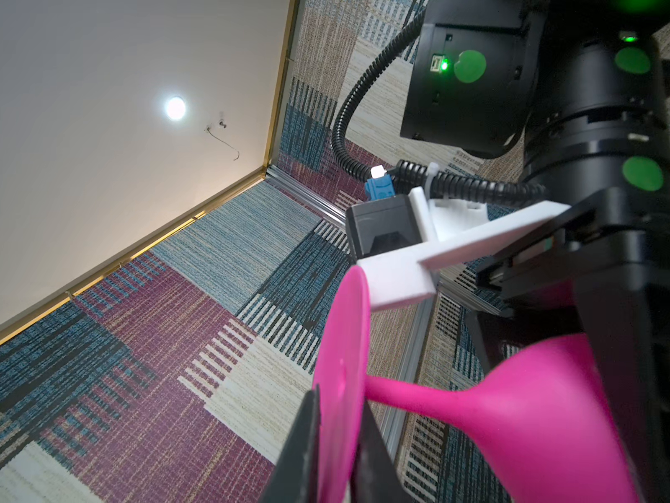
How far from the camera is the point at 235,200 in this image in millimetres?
775

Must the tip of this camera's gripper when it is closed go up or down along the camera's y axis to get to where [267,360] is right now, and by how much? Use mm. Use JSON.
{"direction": "down", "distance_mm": 143}

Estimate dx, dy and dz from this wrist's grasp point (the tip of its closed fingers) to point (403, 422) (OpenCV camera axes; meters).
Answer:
(0.122, 0.238, 0.414)

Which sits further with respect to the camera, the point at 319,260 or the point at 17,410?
the point at 319,260

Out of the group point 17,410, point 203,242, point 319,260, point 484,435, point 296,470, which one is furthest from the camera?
point 319,260

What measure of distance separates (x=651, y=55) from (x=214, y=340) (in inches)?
23.14

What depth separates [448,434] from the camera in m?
0.575

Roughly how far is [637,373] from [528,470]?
0.041 meters

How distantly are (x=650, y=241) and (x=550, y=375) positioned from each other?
0.048 metres

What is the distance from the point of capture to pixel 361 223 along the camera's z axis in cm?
12.2

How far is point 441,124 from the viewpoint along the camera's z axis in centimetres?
15.5

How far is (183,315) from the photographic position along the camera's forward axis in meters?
0.529

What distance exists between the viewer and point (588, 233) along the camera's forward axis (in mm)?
93

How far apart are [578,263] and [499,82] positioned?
0.307 feet

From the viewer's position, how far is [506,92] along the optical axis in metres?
0.136

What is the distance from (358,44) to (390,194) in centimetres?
60.9

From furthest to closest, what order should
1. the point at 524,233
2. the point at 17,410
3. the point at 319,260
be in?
the point at 319,260 > the point at 17,410 > the point at 524,233

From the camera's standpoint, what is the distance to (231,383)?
1.602 feet

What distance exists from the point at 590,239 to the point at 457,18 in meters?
0.122

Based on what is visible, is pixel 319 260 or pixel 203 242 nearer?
pixel 203 242

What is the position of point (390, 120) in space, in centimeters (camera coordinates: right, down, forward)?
(13.2, -29.4, 66.3)

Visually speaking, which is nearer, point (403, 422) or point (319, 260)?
point (403, 422)

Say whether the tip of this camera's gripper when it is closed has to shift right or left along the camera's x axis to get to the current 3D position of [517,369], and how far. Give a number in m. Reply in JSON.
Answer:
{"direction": "right", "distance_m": 0.065}

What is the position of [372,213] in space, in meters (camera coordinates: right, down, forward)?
(0.016, -0.016, 0.123)

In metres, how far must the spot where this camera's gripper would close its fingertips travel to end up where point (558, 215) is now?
0.105

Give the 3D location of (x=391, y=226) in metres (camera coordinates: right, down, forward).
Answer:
(0.024, -0.010, 0.121)

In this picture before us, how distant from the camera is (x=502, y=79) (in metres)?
0.136
